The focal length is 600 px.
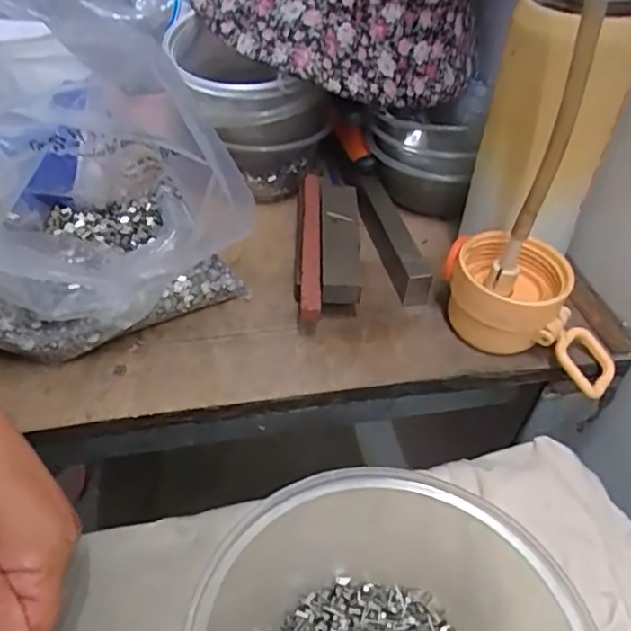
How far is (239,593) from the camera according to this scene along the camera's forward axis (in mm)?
275

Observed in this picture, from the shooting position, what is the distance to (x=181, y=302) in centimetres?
36.5

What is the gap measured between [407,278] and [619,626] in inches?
8.47

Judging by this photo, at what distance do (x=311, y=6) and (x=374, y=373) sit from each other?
231mm

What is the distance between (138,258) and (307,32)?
17.7 cm

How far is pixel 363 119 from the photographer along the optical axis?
423mm

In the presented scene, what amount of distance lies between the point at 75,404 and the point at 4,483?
10.1cm

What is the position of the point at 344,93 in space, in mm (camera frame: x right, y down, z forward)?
(19, -146, 396)

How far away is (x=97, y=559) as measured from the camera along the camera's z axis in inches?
11.46

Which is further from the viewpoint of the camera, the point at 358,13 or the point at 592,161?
the point at 358,13

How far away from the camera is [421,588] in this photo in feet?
0.907

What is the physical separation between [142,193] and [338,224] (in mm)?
142

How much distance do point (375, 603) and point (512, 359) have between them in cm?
16.5

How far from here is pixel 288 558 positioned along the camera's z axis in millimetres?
279

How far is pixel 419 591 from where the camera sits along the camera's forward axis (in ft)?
0.906

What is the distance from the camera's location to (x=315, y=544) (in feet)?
0.923

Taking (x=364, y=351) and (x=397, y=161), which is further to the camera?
(x=397, y=161)

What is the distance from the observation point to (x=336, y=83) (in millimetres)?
391

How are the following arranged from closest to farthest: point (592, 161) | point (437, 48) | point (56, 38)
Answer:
point (592, 161) < point (56, 38) < point (437, 48)

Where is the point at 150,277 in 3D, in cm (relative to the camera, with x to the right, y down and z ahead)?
(-10.0, -2.3, 36.2)

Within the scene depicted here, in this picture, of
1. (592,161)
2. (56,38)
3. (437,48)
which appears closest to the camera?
(592,161)

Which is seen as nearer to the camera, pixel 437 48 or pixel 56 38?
pixel 56 38

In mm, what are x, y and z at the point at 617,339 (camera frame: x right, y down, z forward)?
(186, 15, 374)
